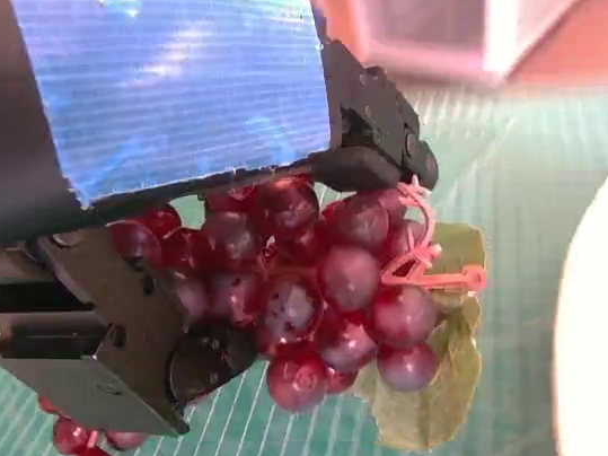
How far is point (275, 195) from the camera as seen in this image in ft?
0.382

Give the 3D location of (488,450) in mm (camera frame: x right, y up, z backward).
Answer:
(67, -81, -154)

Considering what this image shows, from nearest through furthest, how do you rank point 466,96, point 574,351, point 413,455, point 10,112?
point 10,112
point 574,351
point 413,455
point 466,96

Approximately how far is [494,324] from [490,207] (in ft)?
0.248

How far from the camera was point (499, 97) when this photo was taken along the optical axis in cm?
30.8

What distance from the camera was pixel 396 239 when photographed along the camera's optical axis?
12.4 centimetres

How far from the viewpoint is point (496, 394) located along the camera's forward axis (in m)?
0.168

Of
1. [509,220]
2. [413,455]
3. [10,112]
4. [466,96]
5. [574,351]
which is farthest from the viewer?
[466,96]

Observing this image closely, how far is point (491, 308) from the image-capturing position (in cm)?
19.5

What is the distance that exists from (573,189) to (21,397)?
12.27 inches

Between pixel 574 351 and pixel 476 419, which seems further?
pixel 476 419

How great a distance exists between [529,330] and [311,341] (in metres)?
0.115

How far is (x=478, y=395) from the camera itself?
16.9 centimetres

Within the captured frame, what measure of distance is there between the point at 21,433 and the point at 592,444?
24.1 centimetres

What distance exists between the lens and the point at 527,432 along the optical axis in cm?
15.5

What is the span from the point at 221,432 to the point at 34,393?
0.113m

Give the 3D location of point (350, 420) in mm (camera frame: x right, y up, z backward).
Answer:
(19, -78, -176)

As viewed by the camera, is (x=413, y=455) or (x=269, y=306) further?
(x=413, y=455)

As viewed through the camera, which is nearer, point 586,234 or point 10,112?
point 10,112

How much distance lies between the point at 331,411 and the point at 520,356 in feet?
0.267

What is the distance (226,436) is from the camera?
186 millimetres

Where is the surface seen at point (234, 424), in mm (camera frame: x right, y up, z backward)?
(-30, -85, -189)

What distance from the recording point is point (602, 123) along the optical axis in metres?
0.260
